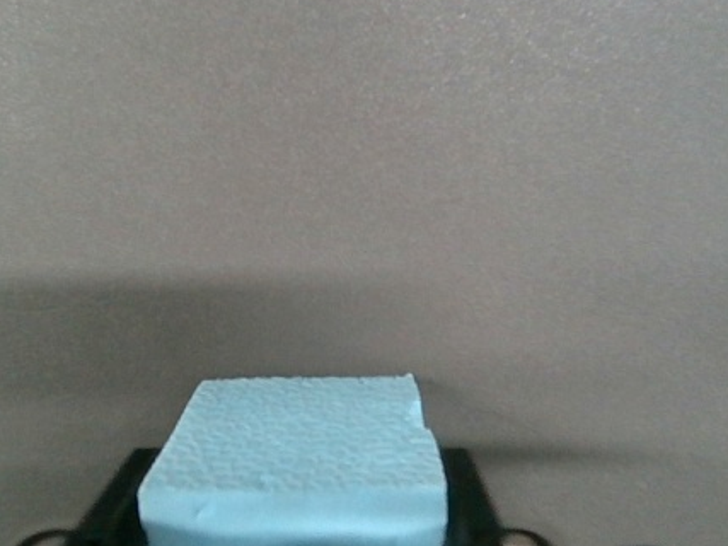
The point at [57, 435] — depth? Tell me briefly.
Roughly 7.1 inches.
From the camera, how far is the point at [633, 439]? Tell me briefly.
The depth is 7.2 inches.
Looking at this photo, what's the depth of the blue block located at [292, 524]? Tell me briefly.
I'd estimate 4.9 inches.
